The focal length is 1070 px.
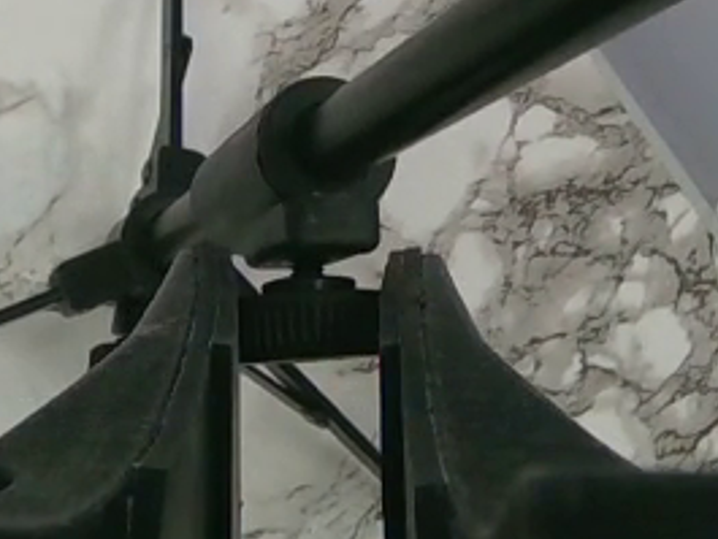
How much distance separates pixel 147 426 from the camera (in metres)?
0.09

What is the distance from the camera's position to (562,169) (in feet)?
1.12

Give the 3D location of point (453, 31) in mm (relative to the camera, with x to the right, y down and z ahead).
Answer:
(9, -22, 97)

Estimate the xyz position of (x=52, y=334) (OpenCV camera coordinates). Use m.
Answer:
(-0.077, 0.016, 0.273)

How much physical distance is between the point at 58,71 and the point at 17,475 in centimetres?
22.5

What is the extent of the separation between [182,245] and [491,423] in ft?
0.34

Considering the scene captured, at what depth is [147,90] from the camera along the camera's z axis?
0.29 meters

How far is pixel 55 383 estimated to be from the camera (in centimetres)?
27.2

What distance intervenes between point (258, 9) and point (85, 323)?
10.3cm

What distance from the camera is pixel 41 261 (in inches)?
10.79

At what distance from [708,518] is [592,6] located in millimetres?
54

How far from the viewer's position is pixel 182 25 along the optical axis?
0.29 meters

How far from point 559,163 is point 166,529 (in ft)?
0.95

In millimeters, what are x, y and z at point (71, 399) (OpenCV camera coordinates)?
(-25, 11, 95)

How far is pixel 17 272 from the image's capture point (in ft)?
0.89

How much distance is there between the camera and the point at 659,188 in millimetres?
357

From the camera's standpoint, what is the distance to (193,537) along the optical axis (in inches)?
2.93

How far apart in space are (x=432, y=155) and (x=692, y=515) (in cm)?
29.3
